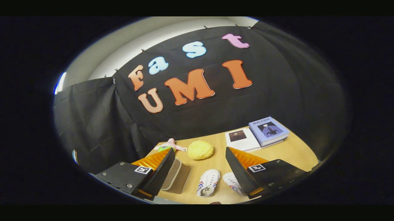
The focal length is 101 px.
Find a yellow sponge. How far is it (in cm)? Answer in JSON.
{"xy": [200, 149], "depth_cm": 50.9}
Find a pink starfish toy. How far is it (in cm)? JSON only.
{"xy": [170, 145], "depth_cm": 71.6}
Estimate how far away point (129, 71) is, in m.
0.828
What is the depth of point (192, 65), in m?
0.716
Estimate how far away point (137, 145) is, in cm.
106.6
